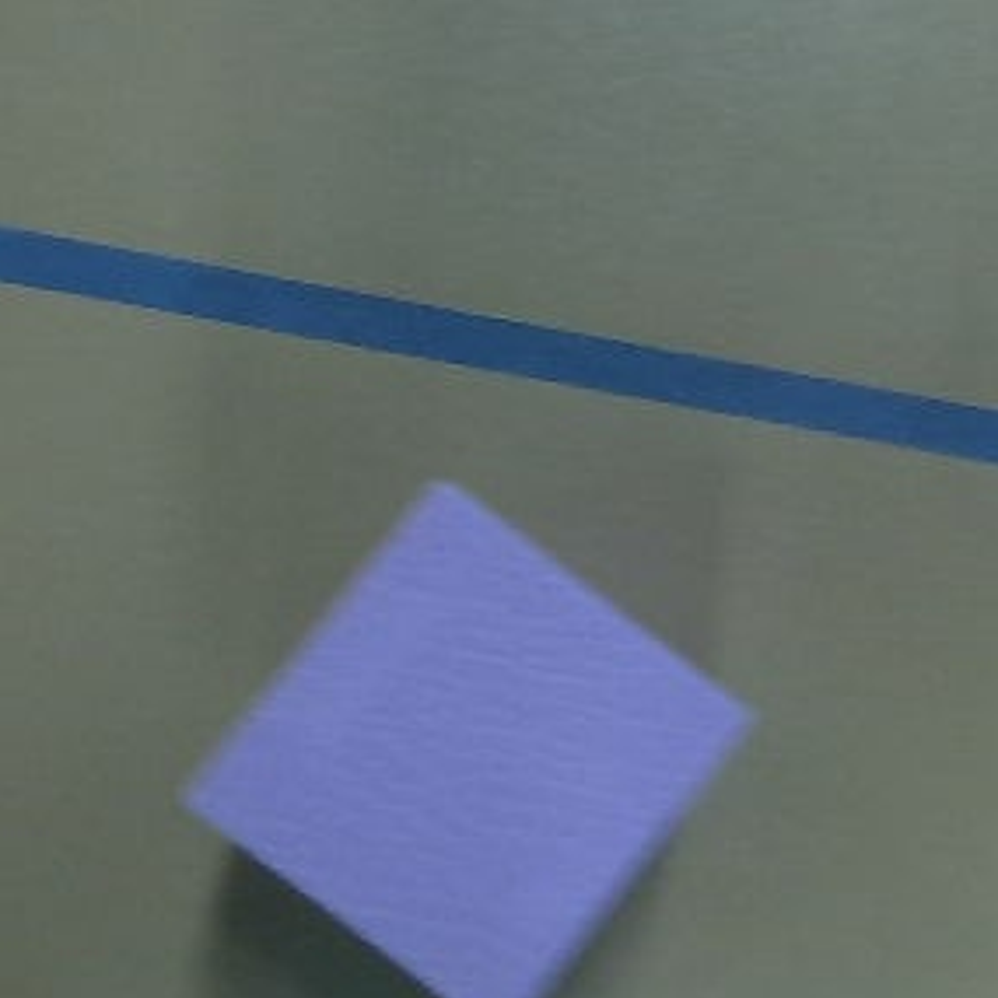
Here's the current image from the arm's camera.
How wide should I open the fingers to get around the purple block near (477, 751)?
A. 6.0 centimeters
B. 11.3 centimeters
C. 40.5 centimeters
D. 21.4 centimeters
A

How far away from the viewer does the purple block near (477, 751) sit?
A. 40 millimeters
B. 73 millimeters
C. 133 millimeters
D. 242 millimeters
D

